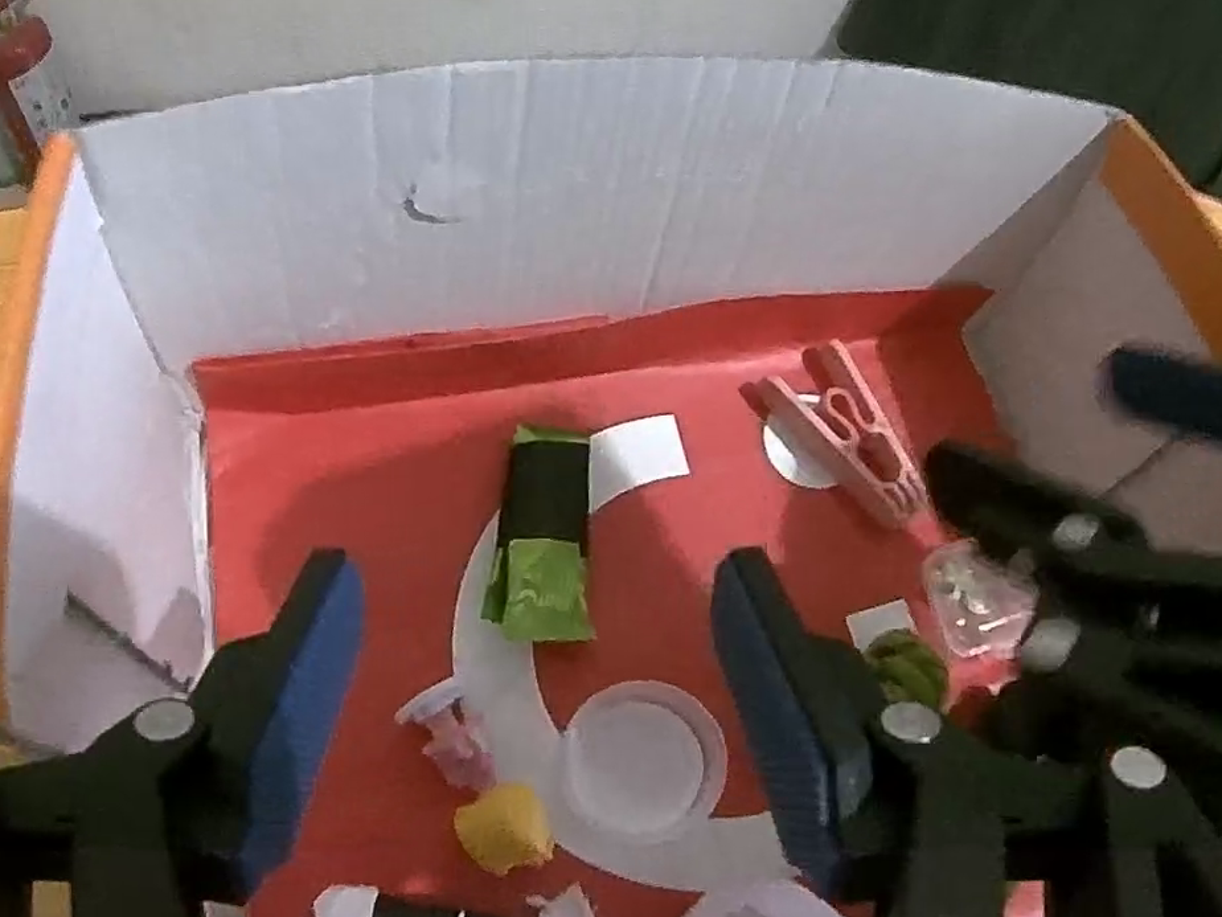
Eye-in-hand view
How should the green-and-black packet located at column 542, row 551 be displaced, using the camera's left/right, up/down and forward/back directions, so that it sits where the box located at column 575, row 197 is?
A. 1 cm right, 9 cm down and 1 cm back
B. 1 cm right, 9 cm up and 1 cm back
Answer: B.
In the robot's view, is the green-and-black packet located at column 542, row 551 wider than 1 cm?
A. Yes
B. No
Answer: A.
